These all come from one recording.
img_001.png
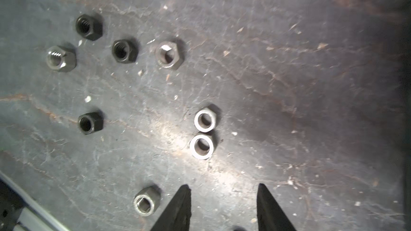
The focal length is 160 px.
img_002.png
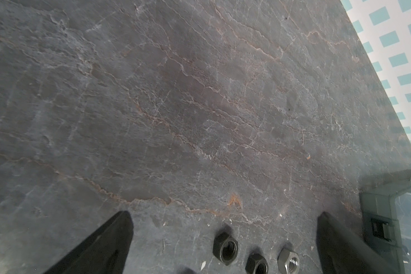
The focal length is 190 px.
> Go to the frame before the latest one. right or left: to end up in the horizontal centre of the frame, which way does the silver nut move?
right
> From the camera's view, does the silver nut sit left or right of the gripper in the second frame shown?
right
